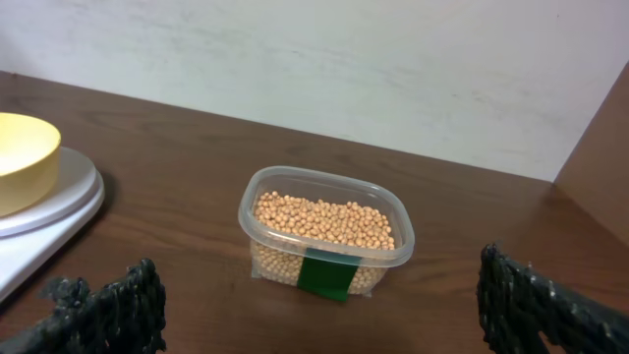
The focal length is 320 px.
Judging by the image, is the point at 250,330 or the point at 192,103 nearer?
the point at 250,330

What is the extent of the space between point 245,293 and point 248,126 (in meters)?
0.370

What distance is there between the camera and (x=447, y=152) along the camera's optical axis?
0.649 metres

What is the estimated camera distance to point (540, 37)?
0.538m

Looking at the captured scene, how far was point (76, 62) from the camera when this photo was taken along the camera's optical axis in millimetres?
563

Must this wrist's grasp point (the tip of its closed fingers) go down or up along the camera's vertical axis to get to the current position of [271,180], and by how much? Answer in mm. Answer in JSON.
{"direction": "up", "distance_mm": 30}

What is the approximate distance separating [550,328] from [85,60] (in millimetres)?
713

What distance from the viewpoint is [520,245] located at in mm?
440

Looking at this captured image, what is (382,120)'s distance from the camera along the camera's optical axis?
61.8cm

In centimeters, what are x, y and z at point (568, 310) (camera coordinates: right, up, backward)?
(5.0, -2.6, -6.1)

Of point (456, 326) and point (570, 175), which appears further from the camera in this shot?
point (570, 175)

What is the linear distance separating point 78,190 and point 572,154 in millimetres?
819

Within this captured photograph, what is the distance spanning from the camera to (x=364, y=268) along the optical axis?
26.5 centimetres

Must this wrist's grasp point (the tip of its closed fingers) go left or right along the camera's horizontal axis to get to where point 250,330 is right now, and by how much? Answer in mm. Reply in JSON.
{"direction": "left", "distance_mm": 50}

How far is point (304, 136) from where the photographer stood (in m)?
0.607

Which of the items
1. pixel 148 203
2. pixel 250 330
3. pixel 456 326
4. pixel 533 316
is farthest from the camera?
pixel 148 203

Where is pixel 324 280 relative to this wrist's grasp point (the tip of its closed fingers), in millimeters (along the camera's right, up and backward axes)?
(12, -58, -186)

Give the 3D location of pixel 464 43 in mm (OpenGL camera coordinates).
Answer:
(263, 227, -545)

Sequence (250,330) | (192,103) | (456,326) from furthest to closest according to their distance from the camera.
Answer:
(192,103) → (456,326) → (250,330)

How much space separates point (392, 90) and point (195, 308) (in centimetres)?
48.8

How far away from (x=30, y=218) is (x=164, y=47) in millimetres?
389

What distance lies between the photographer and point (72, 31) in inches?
21.20

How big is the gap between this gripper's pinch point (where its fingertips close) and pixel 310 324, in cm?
20.0

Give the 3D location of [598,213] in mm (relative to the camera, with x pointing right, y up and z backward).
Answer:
(508, -68, -560)

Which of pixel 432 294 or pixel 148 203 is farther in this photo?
pixel 148 203

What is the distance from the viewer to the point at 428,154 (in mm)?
650

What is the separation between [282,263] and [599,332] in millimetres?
234
